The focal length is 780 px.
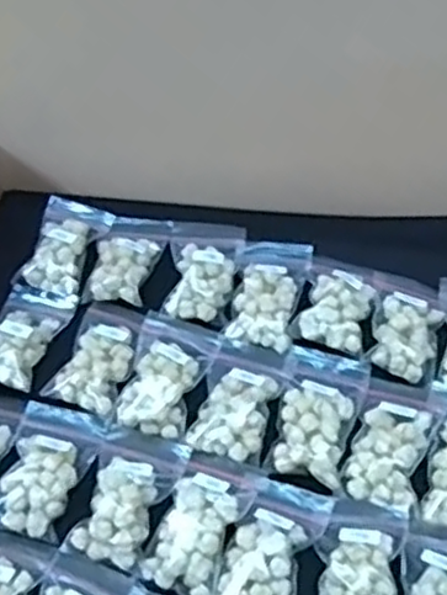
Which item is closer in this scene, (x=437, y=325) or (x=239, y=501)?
(x=239, y=501)

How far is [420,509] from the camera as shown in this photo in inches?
16.92

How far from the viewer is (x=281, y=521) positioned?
422 mm

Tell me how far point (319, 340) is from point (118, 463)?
5.41 inches

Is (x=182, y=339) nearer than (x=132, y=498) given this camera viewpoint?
No

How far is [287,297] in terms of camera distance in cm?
49.6

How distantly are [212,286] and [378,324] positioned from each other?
105 millimetres

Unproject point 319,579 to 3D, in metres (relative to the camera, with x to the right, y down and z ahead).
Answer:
(0.047, 0.139, 0.412)

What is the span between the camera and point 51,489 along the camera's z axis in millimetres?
431

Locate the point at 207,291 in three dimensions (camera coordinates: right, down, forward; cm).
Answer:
(-1.0, -0.4, 49.8)

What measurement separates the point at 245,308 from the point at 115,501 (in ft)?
0.457

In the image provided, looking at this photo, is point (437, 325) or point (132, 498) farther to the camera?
point (437, 325)

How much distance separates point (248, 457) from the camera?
0.445 meters

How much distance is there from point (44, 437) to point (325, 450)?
0.156 meters

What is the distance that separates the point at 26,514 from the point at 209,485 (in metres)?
0.099

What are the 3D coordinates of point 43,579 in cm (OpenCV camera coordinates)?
(-9.1, 14.1, 41.4)

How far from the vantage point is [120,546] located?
1.369 ft

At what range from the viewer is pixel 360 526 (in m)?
0.424

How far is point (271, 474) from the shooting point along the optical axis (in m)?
0.439

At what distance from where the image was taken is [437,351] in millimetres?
485
